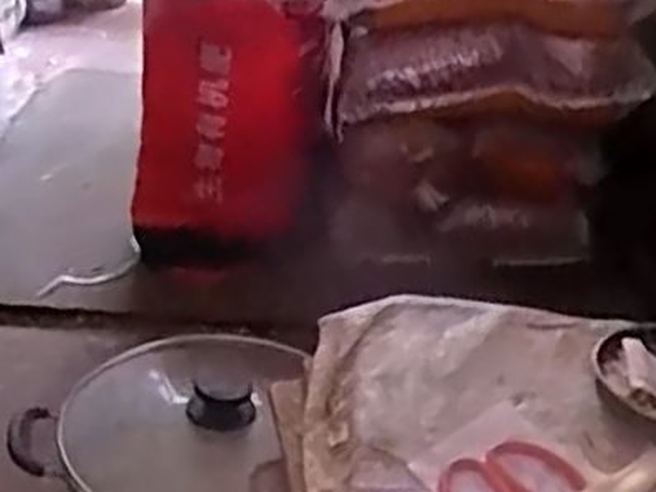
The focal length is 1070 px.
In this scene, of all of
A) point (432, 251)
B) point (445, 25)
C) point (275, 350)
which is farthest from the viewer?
point (432, 251)

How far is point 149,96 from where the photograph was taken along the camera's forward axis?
5.376 feet

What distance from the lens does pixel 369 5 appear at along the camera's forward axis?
4.713ft

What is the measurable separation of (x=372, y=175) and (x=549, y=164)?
25.6 cm

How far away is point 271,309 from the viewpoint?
169.8 centimetres

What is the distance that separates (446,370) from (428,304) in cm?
8.1

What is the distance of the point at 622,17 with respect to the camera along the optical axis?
1452 millimetres

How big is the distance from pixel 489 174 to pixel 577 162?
126 millimetres

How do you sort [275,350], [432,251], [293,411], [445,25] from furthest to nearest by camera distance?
[432,251] > [445,25] > [275,350] > [293,411]

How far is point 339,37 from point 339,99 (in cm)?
9.2

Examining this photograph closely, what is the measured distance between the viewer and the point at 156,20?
5.339 feet

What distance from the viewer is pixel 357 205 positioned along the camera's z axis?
162.5cm

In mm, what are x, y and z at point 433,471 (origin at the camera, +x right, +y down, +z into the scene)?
(71, 153, 731)

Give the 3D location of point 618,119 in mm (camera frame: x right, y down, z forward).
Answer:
(411, -179, 1548)

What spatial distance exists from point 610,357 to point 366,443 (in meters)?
0.21

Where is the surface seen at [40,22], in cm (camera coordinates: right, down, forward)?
(-70.3, -54.8, 260.2)

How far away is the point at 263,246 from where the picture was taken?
168.9cm

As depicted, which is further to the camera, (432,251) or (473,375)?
(432,251)

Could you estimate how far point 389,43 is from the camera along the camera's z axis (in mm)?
1490

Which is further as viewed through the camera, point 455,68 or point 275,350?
point 455,68

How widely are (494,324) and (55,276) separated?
0.95m

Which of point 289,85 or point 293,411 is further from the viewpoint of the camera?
point 289,85

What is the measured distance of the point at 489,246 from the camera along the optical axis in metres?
1.64
